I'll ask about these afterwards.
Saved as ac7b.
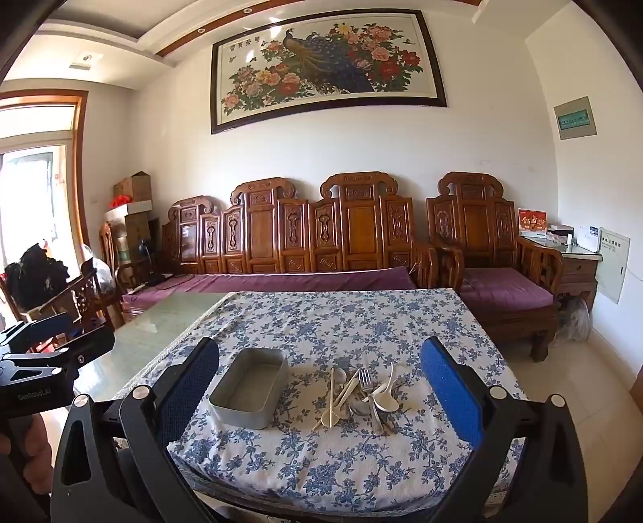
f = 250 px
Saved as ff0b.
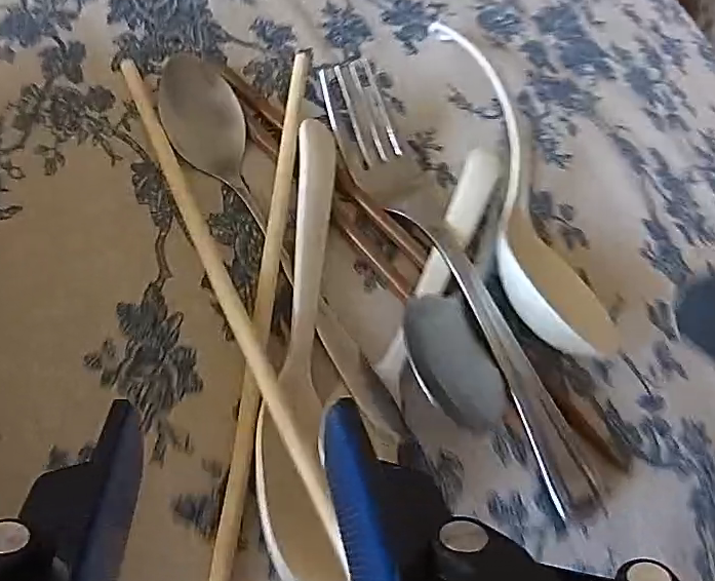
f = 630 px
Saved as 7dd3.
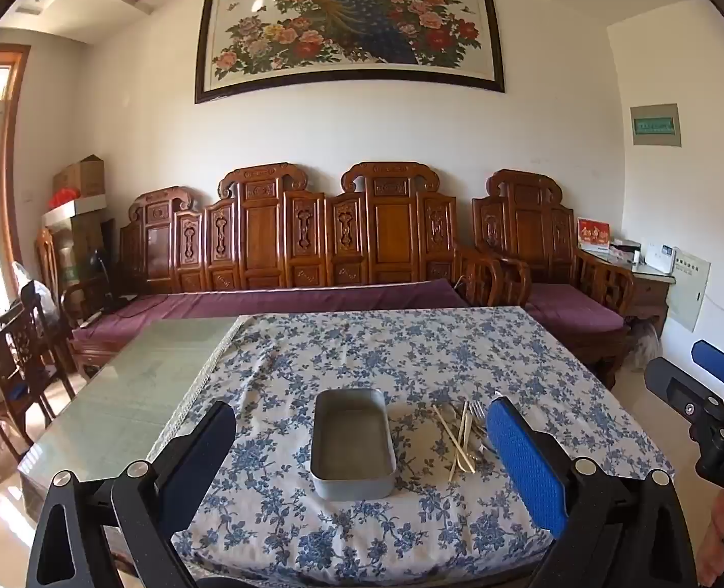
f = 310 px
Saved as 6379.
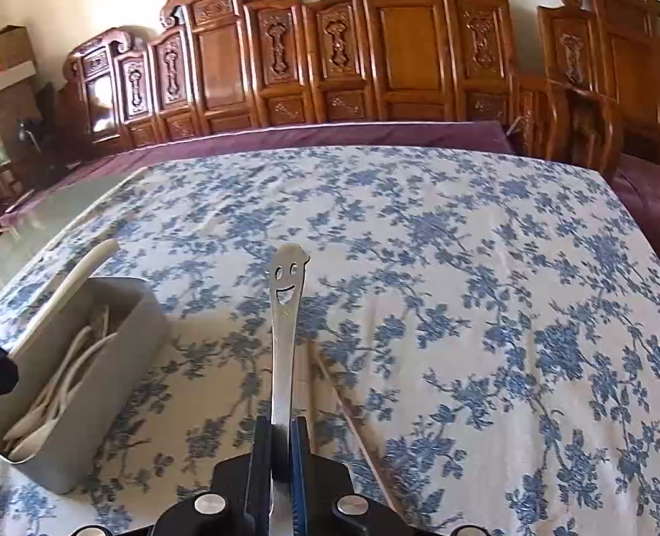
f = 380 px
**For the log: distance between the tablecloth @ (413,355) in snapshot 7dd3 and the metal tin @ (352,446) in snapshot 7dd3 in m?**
About 0.33 m, straight-line.

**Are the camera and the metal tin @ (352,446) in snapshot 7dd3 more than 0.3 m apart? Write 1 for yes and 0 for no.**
1

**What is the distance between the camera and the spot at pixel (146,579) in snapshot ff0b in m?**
The camera is 0.14 m from the spot at pixel (146,579) in snapshot ff0b.

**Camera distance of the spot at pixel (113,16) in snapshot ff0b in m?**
Depth: 0.22 m.

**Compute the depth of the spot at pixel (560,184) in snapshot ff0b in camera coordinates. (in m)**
The camera is 0.27 m from the spot at pixel (560,184) in snapshot ff0b.

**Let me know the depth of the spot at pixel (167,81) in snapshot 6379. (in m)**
Maybe 1.42 m.

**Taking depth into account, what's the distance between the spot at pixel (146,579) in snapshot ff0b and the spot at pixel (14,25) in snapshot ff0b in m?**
They're about 0.21 m apart.

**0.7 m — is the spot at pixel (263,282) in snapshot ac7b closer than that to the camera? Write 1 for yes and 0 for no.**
0

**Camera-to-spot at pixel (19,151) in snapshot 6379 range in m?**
Around 1.46 m.

